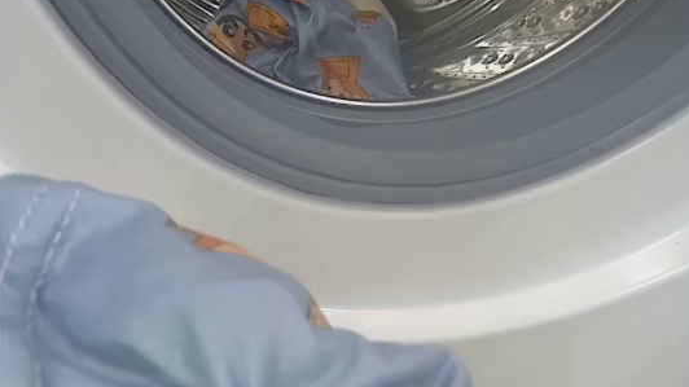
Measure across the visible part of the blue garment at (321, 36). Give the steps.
Real size ≈ 12.8 cm
Endpoints: (221, 7), (400, 59)
Size in pixels = √((400 - 221)² + (59 - 7)²) = 186 px
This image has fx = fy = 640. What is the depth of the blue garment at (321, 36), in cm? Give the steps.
Depth = focal length × real size / size in pixels = 640 × 12.8 / 186 = 44.0 cm
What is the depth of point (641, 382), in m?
0.385
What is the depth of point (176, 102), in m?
0.281
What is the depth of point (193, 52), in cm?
29.2
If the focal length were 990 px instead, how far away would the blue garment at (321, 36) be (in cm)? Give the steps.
Depth = focal length × real size / size in pixels = 990 × 12.8 / 186 = 68.1 cm
